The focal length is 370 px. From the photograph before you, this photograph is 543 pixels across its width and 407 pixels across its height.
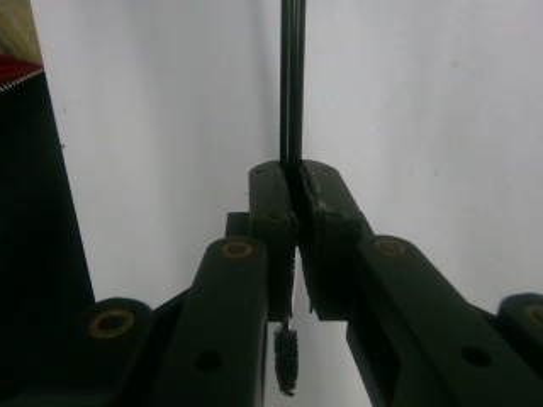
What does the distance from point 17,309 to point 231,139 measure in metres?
0.160

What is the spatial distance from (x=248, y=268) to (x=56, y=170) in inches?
7.54

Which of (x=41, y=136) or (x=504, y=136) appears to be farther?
(x=41, y=136)

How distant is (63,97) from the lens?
0.665ft

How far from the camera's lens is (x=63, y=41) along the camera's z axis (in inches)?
7.89

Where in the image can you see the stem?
[292, 83]

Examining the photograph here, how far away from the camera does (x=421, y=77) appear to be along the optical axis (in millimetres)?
168

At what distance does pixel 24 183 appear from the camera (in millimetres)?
205

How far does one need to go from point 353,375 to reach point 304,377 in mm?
25

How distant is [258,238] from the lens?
0.080 m

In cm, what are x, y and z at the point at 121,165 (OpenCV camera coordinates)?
(-8.2, -2.1, 19.9)

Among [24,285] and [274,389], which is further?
[24,285]

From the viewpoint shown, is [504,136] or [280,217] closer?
[280,217]

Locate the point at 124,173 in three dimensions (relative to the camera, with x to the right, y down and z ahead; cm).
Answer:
(-8.0, -1.6, 19.9)

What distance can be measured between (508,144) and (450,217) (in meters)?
0.040

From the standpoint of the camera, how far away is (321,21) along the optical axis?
0.174m

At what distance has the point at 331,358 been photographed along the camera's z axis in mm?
185

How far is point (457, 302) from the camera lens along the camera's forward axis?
0.201 ft
